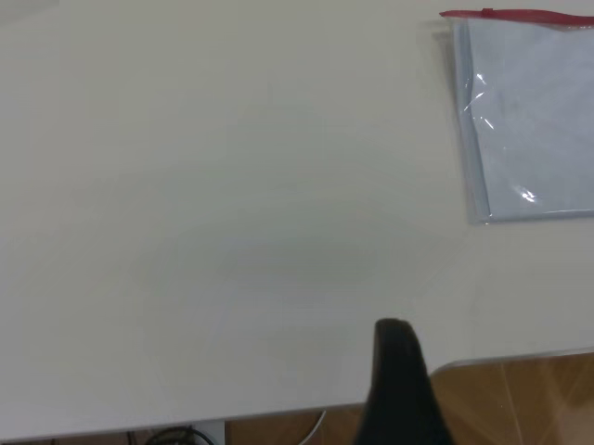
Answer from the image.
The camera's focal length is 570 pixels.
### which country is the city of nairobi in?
nairobi is in kenya.

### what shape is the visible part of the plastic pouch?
roughly rectangular

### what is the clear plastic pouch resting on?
it's lying on the white tabletop.

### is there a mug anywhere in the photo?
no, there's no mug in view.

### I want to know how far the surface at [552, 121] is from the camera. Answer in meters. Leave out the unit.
0.561

